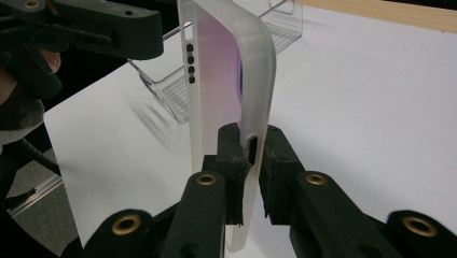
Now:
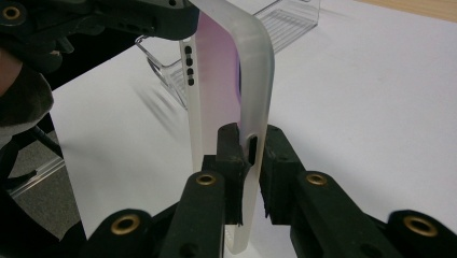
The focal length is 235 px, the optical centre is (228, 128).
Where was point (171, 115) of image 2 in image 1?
[165, 128]
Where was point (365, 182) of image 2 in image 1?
[350, 184]
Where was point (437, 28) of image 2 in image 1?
[412, 34]
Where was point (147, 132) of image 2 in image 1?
[141, 146]
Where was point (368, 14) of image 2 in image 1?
[349, 23]
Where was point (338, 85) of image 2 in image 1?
[323, 92]
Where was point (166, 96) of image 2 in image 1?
[159, 110]
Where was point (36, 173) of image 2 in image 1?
[35, 191]
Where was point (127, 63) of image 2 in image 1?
[121, 80]
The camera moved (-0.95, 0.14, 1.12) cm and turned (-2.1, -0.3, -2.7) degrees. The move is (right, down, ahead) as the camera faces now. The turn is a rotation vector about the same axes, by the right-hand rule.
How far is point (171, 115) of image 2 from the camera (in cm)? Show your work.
Same point in image 1: (165, 128)
Lens distortion: small
Corrected for the turn = (165, 128) rotated by (2.1, 0.3, 2.7) degrees = (167, 116)
Shift in x = 167 - 171 = -4 px, too small to triangulate
Estimated depth ≈ 31.0 cm
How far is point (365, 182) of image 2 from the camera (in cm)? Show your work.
Same point in image 1: (350, 184)
Lens distortion: small
Corrected for the turn = (350, 184) rotated by (2.1, 0.3, 2.7) degrees = (348, 181)
Shift in x = 348 - 365 = -17 px
Pixels from centre = 348 - 228 = 120 px
Depth = (focal length * move right - pixels from centre * move ahead) / shift = (235 * (-0.95) - 120 * 1.12) / (-17) = (-223.25 - 134.4) / (-17) = -357.65 / (-17) = 21.0 cm
